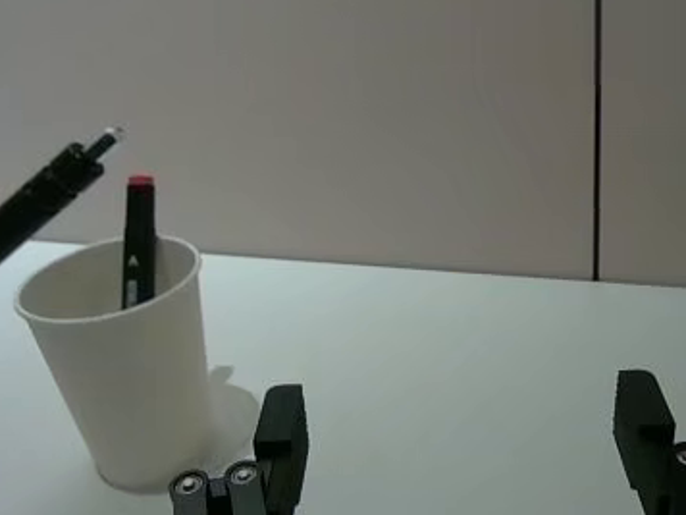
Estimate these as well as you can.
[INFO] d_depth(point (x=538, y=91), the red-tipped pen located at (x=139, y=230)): 6.8 cm.
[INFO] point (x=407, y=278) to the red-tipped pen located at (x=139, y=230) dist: 23.1 cm.
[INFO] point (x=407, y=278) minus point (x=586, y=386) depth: 13.7 cm.
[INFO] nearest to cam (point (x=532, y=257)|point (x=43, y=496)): Point (x=43, y=496).
